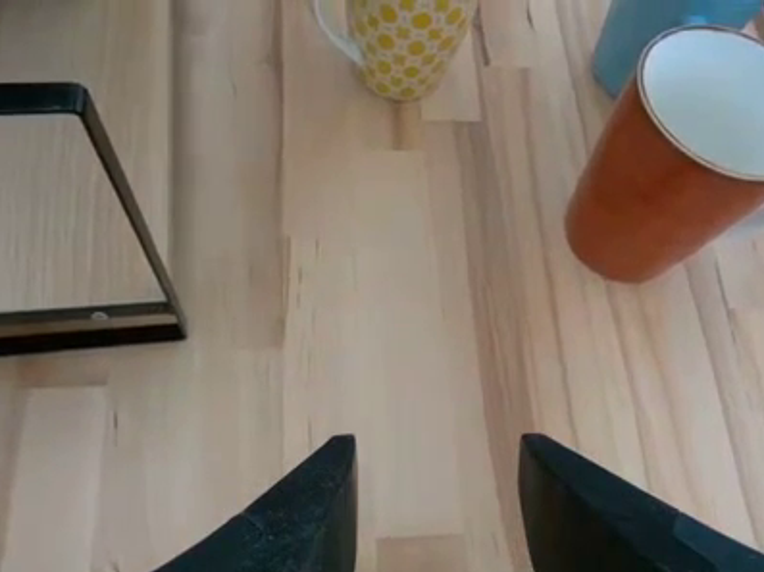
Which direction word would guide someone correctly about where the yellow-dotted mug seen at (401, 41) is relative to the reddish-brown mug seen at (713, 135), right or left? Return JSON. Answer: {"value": "left"}
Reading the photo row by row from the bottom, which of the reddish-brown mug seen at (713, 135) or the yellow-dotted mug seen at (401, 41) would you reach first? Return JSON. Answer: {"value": "the reddish-brown mug"}
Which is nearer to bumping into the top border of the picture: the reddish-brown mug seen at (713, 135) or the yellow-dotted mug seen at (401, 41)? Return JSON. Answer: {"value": "the yellow-dotted mug"}
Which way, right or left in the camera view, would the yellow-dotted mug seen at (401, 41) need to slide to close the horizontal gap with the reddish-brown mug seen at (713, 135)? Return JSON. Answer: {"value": "right"}
